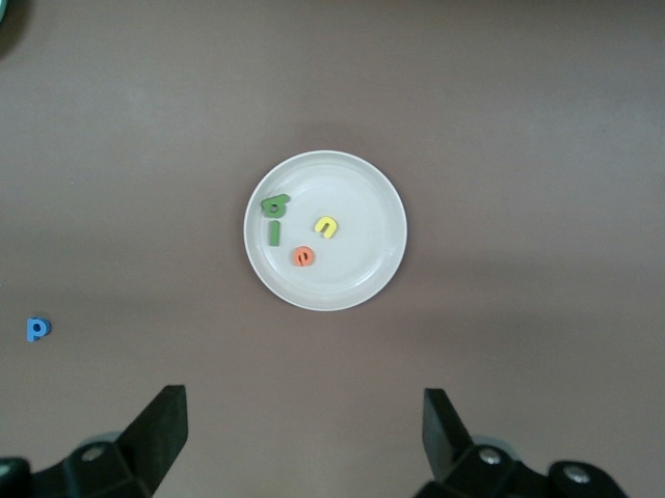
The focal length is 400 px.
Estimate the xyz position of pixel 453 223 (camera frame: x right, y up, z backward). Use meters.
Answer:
(0.151, 0.035, -0.512)

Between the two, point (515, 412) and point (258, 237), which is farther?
point (515, 412)

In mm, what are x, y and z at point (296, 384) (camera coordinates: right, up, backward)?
(-53, -185, -553)

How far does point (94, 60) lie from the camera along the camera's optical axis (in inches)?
18.77

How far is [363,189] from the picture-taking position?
496 mm

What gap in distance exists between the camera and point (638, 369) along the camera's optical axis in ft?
1.790

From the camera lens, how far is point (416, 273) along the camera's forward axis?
524mm

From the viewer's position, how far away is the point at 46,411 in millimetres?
563

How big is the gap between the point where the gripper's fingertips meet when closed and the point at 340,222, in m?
0.356

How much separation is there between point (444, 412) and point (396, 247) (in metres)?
0.379

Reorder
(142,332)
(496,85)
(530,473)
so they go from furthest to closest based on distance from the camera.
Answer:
(142,332) → (496,85) → (530,473)

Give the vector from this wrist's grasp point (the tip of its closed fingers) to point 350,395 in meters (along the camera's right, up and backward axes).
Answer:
(0.032, -0.142, -0.392)

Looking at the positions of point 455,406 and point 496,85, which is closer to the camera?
point 496,85

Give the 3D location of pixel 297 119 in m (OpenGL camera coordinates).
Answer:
(-0.046, 0.160, -0.489)

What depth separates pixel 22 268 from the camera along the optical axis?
0.525 meters

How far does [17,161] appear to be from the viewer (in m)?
0.499

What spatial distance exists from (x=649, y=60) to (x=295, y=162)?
1.441 ft

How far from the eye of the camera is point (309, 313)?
535 millimetres

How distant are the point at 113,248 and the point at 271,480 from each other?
15.58 inches

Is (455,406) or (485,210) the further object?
(455,406)

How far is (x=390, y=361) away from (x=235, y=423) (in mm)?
236

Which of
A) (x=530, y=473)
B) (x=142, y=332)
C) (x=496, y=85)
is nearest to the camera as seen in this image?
(x=530, y=473)

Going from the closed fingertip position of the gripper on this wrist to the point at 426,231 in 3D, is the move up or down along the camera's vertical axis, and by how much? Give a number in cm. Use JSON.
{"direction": "up", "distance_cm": 8.4}

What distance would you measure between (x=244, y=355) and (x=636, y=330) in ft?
1.739

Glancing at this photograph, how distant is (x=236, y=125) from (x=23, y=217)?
302 millimetres

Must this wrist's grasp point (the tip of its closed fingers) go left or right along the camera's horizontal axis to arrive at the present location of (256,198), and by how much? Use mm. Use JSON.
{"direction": "left", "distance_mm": 84}

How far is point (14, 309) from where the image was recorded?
53.6cm
